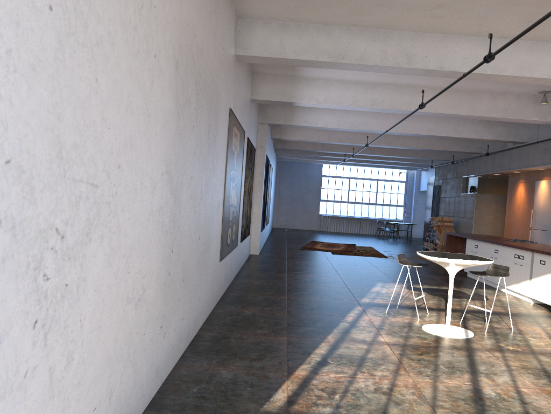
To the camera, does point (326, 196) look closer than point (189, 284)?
No

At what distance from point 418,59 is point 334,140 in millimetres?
8697

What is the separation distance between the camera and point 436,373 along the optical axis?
4368mm

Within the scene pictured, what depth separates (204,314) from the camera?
5.58 meters

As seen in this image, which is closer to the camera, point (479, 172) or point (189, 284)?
point (189, 284)

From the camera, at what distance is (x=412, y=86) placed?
31.6 feet

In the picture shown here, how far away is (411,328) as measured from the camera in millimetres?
5995

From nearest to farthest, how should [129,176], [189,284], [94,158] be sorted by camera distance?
1. [94,158]
2. [129,176]
3. [189,284]

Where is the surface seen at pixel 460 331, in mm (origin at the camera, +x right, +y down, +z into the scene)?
(2073, 1426, 5980)

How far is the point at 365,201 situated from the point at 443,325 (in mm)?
19805

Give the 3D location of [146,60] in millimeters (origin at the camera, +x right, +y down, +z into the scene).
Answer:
(-865, -903, 2749)

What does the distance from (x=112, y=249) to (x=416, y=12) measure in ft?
16.9

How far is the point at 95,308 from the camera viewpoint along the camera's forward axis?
2.25 meters

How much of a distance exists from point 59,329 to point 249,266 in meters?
8.51

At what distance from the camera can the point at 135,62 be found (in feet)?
8.42

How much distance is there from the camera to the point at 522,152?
40.2ft

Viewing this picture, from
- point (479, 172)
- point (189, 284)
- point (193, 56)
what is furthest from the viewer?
point (479, 172)

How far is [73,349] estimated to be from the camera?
2038 mm

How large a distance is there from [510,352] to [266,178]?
967 cm

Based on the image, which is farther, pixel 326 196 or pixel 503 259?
pixel 326 196

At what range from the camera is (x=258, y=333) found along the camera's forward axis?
5.26m

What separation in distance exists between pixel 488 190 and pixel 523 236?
2785mm

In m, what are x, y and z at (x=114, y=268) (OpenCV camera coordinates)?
(-0.94, 0.26, 2.47)
